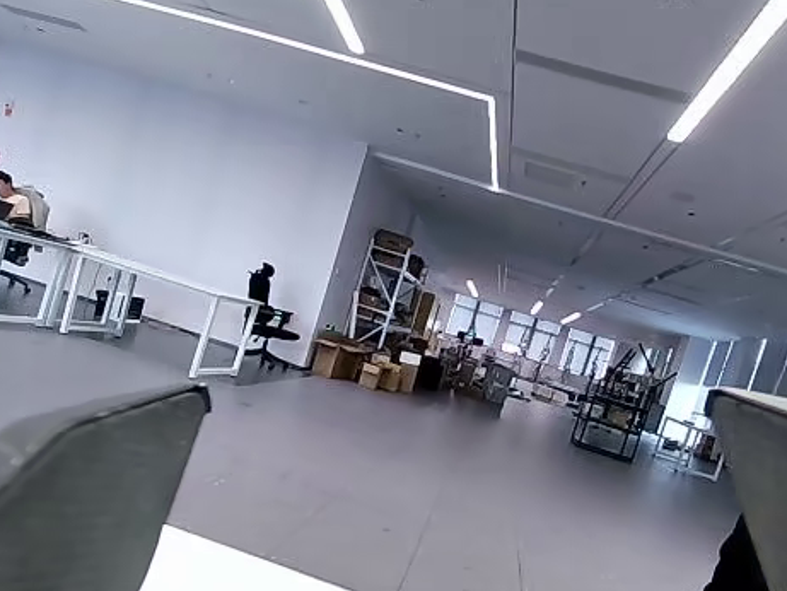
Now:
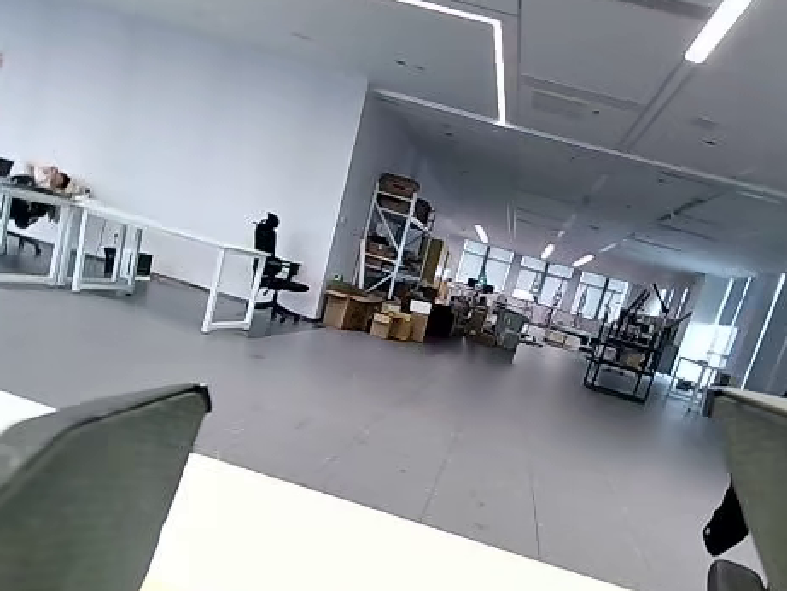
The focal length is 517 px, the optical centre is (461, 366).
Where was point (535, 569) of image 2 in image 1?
out of view
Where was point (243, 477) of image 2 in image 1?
[225, 553]
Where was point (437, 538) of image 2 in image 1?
out of view
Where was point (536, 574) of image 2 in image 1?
out of view
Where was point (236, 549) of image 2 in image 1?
out of view
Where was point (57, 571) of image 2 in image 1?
on the gripper
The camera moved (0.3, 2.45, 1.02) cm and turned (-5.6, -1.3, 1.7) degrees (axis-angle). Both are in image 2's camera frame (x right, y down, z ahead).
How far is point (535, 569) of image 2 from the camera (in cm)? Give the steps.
Match in image 1: out of view, so can't triangulate
Depth by eye ≈ 42.2 cm
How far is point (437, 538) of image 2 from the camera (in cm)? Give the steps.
Match in image 1: out of view, so can't triangulate
Depth by eye ≈ 43.2 cm
